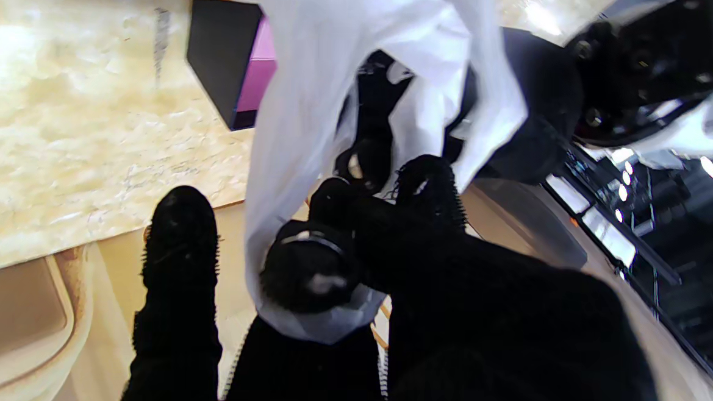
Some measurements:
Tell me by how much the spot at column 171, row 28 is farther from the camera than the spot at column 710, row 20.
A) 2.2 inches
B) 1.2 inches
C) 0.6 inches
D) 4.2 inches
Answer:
D
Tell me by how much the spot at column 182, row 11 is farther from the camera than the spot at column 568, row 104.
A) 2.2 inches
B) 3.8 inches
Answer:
A
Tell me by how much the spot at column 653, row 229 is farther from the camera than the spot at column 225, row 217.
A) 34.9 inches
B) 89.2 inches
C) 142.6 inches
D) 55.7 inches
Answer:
B
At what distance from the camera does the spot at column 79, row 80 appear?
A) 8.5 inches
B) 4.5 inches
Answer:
A
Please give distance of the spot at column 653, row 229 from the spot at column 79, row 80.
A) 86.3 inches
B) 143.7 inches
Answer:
B
